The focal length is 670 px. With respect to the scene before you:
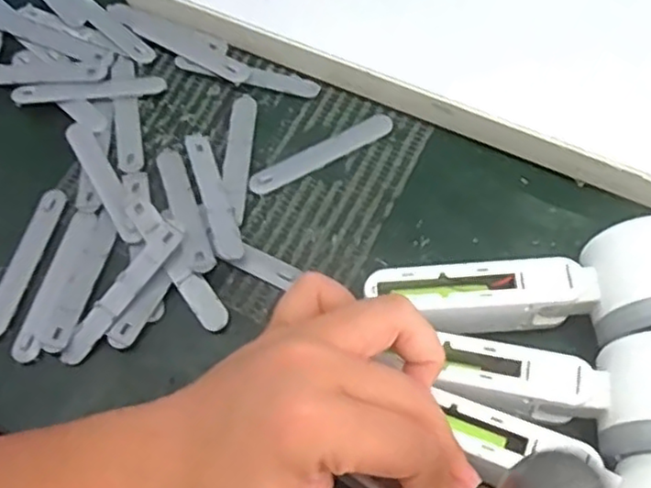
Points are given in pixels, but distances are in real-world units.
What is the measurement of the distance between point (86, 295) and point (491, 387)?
224mm

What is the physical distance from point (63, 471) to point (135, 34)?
12.27 inches

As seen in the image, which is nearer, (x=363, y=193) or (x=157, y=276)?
(x=157, y=276)

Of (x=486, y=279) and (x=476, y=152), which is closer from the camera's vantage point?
(x=486, y=279)

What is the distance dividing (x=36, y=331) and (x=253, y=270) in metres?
0.124

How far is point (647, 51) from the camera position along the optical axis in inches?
18.65

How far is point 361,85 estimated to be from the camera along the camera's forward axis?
42.4cm

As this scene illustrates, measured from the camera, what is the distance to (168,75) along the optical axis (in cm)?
45.1

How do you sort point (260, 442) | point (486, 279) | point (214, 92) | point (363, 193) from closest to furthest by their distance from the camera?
point (260, 442) < point (486, 279) < point (363, 193) < point (214, 92)

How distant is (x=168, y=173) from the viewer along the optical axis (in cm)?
41.3

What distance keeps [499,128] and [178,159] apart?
0.194 meters

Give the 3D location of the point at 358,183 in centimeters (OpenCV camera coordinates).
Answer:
(2.0, -3.6, 40.5)

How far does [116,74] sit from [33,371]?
20.4 cm

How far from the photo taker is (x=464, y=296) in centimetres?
32.3

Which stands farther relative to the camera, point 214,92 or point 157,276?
point 214,92

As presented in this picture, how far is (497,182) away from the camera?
40.4 centimetres

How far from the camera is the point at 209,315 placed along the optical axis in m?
0.359

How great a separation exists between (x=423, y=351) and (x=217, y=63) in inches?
10.10

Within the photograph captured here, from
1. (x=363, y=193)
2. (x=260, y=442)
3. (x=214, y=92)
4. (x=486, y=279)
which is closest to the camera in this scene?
(x=260, y=442)

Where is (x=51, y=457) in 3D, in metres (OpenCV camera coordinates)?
(-0.110, 0.086, 0.263)

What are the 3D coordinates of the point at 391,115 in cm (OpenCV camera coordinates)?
(4.1, -8.0, 42.8)

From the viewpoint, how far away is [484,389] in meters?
0.302

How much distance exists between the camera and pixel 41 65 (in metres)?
0.459
